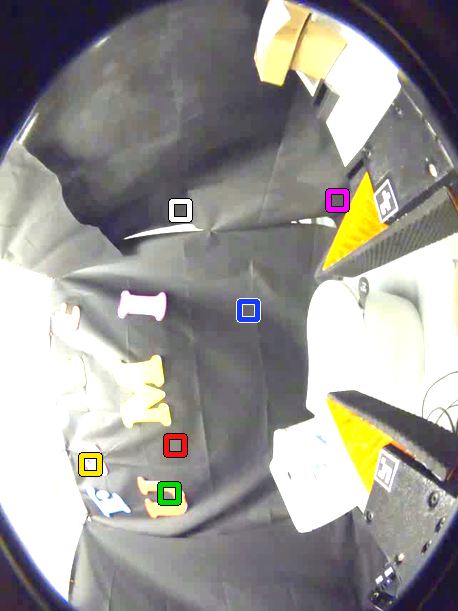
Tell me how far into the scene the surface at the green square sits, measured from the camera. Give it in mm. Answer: It's about 1026 mm away.
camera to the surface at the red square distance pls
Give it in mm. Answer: I'd say 1071 mm.
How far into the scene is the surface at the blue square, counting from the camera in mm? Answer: The camera is 1209 mm from the surface at the blue square.
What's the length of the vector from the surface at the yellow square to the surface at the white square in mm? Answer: Around 1751 mm.
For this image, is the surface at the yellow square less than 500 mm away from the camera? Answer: no
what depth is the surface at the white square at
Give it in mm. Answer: 908 mm or so.
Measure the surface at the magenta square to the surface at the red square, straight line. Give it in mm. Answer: Somewhere around 1523 mm.
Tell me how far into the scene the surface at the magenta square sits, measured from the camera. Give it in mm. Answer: Somewhere near 782 mm.
